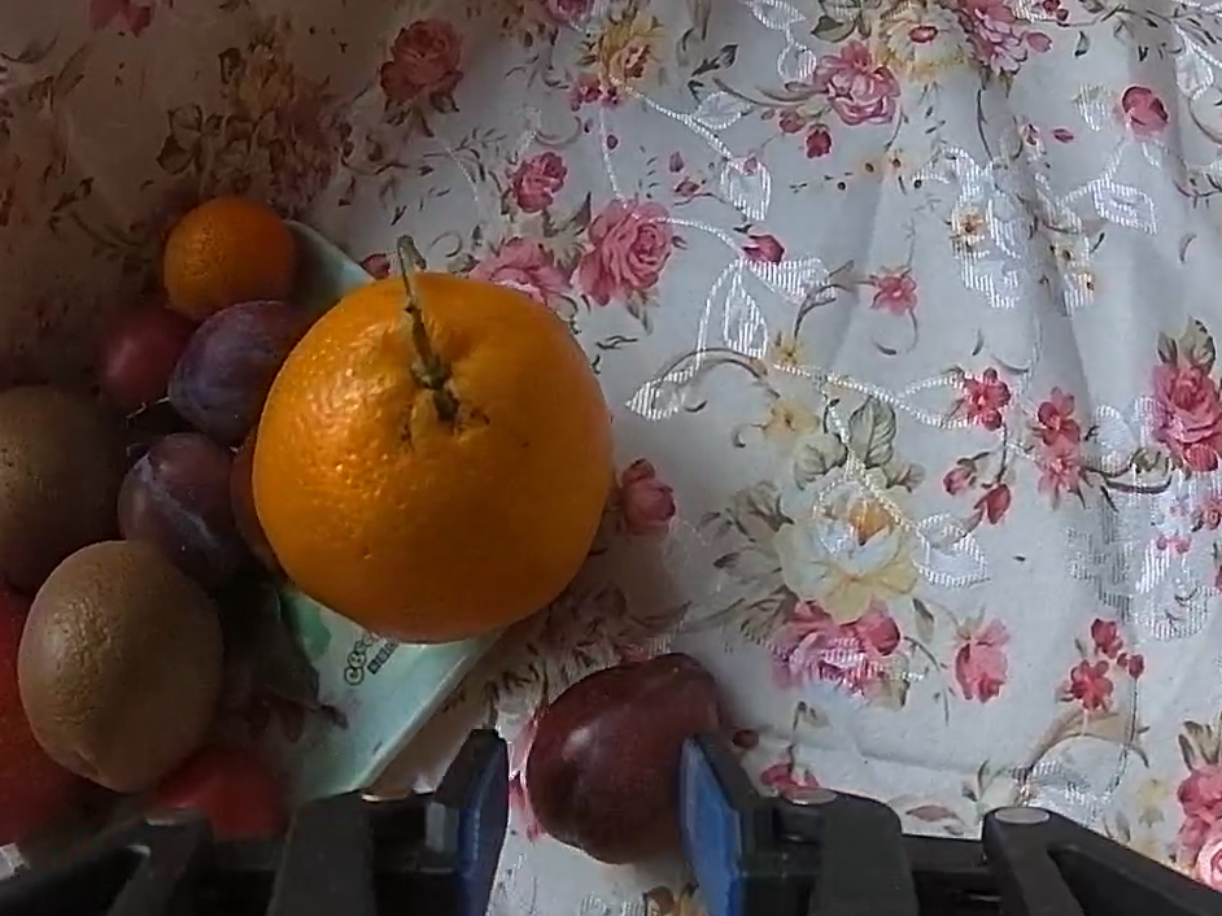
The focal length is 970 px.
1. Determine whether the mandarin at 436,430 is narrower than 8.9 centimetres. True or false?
true
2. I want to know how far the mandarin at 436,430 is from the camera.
Somewhere near 14.3 centimetres.
